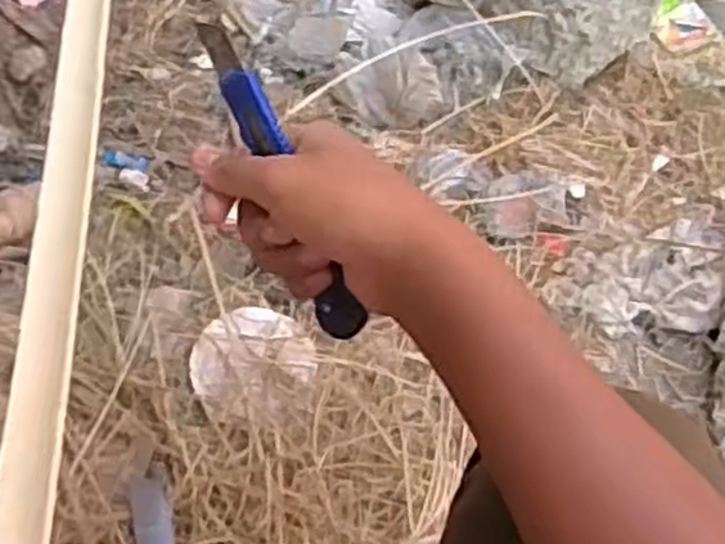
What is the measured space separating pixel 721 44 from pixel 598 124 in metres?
0.245

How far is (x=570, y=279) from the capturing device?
98.8 cm

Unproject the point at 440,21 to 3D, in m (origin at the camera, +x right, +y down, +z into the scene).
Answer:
(0.101, -0.324, 1.123)

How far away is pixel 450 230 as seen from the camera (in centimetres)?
38.1

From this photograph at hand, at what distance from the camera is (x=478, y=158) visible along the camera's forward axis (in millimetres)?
1057

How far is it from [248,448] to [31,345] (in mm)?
497

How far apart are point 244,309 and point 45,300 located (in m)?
0.564

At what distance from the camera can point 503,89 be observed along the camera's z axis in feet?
3.692

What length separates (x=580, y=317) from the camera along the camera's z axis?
96.6 centimetres

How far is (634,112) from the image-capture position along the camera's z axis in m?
1.137

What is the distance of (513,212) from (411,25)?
302 millimetres

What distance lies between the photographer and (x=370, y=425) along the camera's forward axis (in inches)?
33.08

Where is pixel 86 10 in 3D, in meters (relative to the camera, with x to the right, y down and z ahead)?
(-0.134, -0.128, 0.426)

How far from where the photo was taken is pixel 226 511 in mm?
807

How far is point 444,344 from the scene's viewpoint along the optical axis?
0.378m

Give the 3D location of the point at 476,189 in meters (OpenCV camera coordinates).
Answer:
(0.132, -0.098, 1.032)
